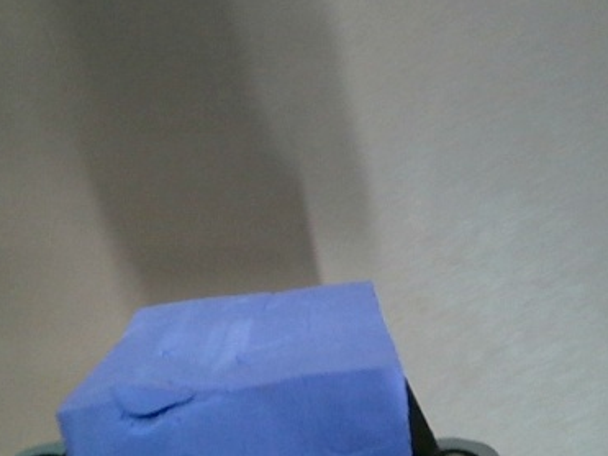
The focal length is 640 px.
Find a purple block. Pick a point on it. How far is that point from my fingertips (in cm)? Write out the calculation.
Where the fingertips would meet: at (265, 401), depth ≈ 16.4 cm
Purple block: at (240, 430), depth ≈ 10.9 cm
Forward = object depth − fingertip depth = 10.9 − 16.4 = -5.5 cm
Right of the fingertips ≈ -0.1 cm
Down from the fingertips ≈ -1.5 cm
Straight-line distance = √(forward² + right² + down²) = √((-5.5)² + (-0.1)² + (-1.5)²) = 5.7 cm
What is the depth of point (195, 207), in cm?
23.4
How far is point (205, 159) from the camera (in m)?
0.232
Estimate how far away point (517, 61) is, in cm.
22.3
